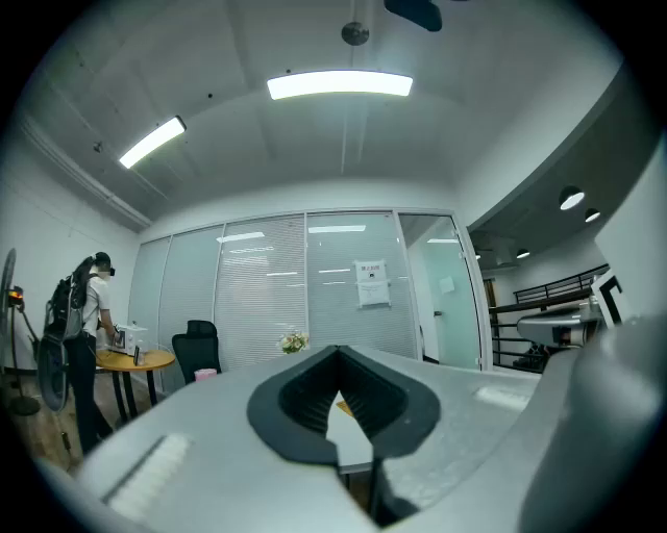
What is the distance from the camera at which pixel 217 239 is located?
167.5cm

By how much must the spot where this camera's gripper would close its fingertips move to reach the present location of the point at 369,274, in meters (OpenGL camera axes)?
(0.331, -0.006, -1.479)

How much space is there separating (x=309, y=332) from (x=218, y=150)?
2.90m

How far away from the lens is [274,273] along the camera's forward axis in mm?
1572

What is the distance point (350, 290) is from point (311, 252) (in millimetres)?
579

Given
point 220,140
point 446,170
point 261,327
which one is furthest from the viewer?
point 446,170

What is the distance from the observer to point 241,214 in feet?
5.78

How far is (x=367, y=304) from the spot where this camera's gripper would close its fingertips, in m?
1.46

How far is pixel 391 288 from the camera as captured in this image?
61.54 inches

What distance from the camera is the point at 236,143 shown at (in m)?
1.71

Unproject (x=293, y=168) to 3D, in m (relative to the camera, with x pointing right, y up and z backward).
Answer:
(-0.621, 1.452, -1.992)

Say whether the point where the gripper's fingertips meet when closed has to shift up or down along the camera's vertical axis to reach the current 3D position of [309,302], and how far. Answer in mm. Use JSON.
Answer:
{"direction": "down", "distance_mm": 278}

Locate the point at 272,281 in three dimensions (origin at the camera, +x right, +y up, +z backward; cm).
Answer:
(-65.9, -13.5, -154.7)

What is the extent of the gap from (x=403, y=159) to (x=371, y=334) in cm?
258.5

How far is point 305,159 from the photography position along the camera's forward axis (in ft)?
6.70

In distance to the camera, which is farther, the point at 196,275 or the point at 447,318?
the point at 447,318

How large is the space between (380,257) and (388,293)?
0.39 meters

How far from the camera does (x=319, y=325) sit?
1.44 m

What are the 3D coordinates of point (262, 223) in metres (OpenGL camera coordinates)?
(-0.893, 0.546, -1.742)

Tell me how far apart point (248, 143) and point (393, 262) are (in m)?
2.62

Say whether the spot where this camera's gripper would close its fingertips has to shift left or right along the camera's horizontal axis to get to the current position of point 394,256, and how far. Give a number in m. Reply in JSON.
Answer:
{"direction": "right", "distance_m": 0.628}

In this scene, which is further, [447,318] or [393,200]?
[447,318]

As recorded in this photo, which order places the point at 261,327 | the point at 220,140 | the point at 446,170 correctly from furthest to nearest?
1. the point at 446,170
2. the point at 220,140
3. the point at 261,327

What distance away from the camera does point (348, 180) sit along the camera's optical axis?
193.5cm

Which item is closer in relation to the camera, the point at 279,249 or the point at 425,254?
the point at 279,249

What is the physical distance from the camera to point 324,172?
1.97 meters

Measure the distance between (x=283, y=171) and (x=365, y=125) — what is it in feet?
4.26
